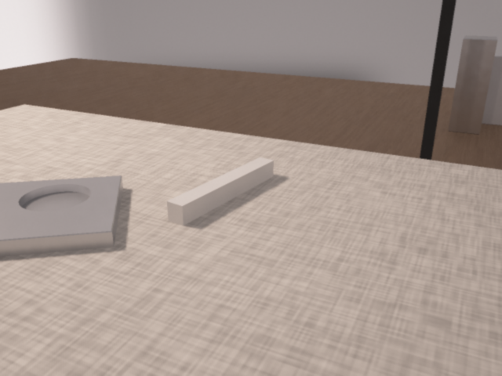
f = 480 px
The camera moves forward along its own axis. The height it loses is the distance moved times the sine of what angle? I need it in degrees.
23°.
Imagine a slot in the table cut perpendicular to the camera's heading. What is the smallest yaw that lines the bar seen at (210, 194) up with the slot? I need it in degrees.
55°.
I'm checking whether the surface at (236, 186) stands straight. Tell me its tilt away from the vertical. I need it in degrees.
0°.
